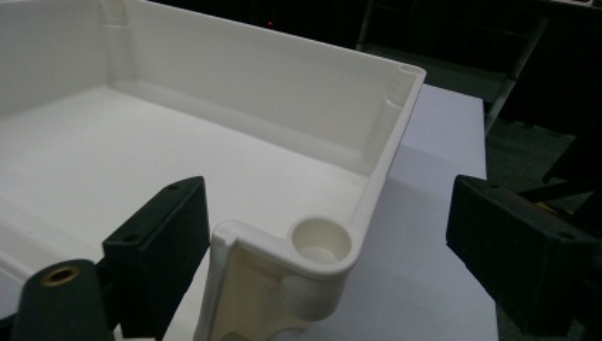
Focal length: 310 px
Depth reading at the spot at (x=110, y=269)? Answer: about 62 millimeters
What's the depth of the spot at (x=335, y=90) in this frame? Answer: about 246 millimeters
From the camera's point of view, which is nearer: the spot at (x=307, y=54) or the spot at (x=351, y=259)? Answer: the spot at (x=351, y=259)
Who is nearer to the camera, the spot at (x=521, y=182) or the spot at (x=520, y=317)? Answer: the spot at (x=520, y=317)
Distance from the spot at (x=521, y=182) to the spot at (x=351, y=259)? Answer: about 1807 millimeters
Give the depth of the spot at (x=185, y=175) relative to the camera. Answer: about 219 millimeters
